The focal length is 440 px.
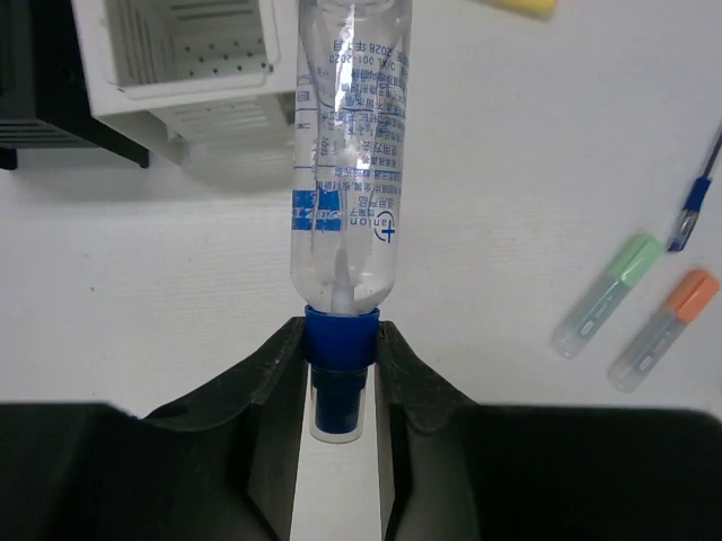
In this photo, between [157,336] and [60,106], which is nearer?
[60,106]

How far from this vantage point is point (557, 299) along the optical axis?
35.8cm

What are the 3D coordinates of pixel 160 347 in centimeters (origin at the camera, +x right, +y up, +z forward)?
(-15.4, -5.5, 34.6)

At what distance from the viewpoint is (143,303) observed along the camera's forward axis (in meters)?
0.344

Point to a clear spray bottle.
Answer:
(350, 169)

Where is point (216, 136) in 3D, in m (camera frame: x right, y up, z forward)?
(-0.103, 0.103, 0.322)

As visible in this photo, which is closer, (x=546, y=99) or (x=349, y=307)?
(x=349, y=307)

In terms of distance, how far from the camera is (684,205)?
1.177 ft

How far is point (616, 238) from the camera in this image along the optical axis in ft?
1.176

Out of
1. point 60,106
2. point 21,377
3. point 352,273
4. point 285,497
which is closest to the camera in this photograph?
point 285,497

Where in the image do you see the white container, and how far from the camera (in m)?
[186, 56], 0.314 m

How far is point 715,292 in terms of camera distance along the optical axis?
0.350 metres

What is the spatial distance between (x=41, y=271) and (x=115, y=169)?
0.098m

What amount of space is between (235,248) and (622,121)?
0.327 m

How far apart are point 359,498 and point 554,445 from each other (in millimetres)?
369

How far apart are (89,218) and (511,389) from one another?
362 mm

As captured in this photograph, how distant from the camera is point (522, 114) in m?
0.350

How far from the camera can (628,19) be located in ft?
1.146

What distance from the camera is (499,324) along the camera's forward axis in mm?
357
